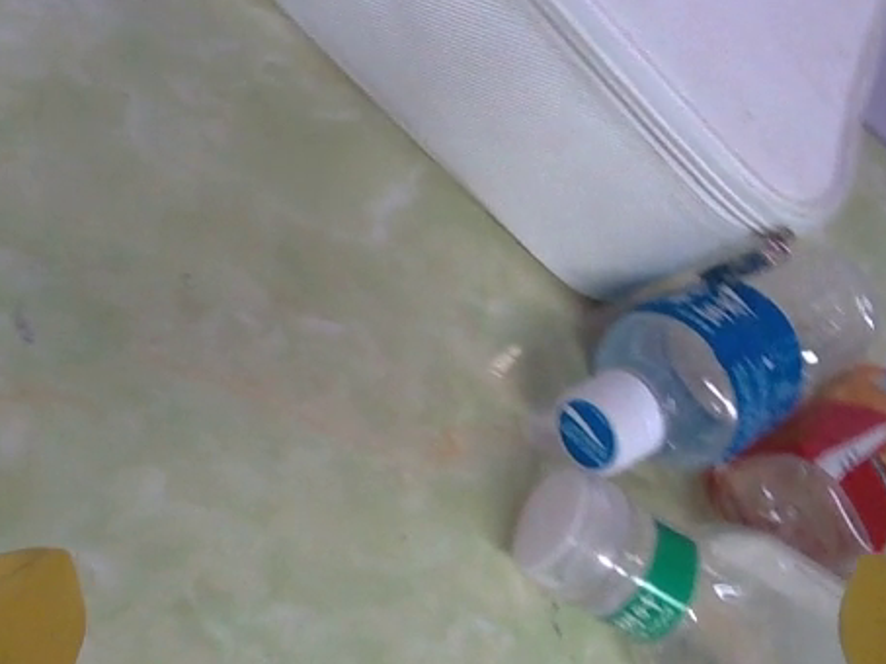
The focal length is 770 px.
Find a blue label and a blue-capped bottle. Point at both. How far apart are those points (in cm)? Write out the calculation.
Blue label: pixel (588, 436), depth ≈ 24.8 cm
Blue-capped bottle: pixel (709, 364), depth ≈ 25.5 cm
Difference across the image ≈ 4.7 cm
Depth difference = 25.5 - 24.8 = 0.7 cm
Distance = √(difference across the image² + depth difference²) = √(4.7² + 0.7²) = 4.8 cm
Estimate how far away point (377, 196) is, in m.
0.273
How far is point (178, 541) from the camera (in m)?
0.203
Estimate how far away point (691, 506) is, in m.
0.313
